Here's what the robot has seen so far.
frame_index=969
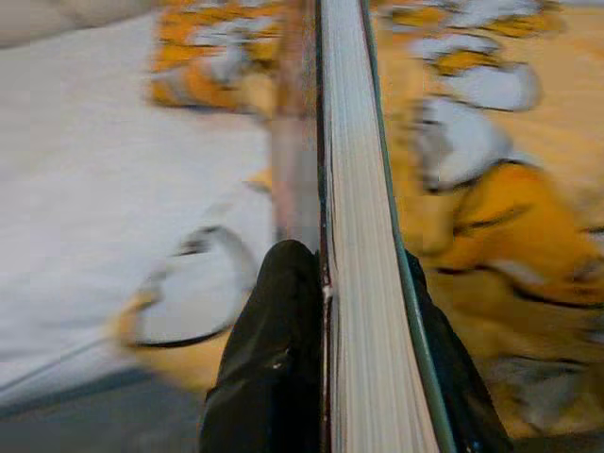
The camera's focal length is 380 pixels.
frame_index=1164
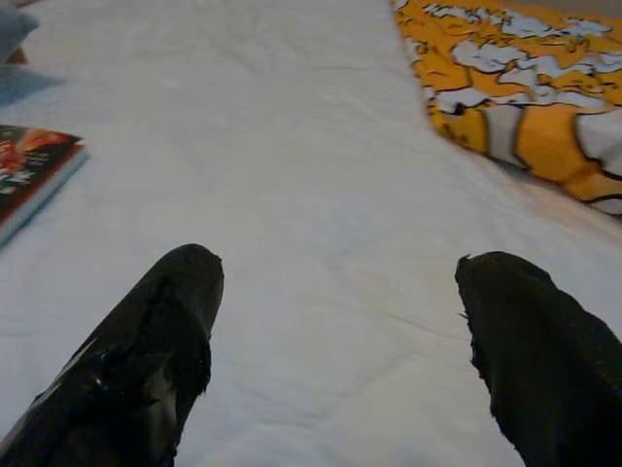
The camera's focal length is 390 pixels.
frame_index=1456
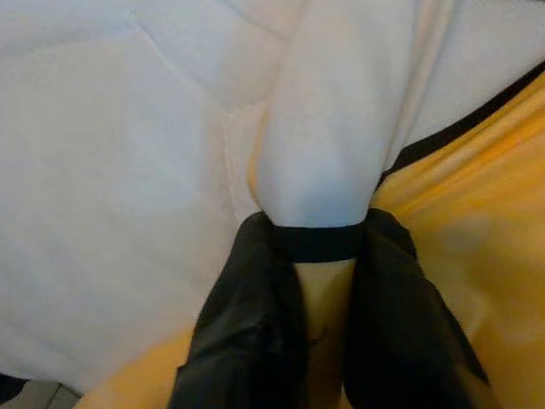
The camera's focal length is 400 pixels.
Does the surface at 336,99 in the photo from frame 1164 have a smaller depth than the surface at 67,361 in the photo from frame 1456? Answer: no
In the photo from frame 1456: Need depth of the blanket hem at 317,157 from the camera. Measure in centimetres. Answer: 6.8
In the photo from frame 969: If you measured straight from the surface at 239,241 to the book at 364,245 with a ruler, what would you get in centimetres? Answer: 28.5
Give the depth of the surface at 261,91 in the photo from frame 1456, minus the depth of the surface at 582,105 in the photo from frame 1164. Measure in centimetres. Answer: -48.2
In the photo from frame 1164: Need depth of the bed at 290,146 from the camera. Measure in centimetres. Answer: 45.1
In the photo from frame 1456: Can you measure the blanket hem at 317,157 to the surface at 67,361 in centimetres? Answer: 11.6
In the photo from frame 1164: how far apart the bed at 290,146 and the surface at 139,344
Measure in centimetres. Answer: 40.3
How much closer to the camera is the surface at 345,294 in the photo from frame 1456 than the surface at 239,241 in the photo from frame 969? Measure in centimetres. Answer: 27.8
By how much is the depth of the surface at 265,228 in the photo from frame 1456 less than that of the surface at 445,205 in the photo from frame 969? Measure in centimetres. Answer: 25.9
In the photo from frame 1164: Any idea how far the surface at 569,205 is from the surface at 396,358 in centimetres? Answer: 27.5
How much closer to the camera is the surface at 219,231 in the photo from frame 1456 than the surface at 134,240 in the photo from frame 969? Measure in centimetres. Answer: 30.4
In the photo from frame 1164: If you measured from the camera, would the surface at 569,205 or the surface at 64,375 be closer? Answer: surface at 64,375
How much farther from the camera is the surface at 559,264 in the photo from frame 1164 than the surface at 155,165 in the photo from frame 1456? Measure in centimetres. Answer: 24.1
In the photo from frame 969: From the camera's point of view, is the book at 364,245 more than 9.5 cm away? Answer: no
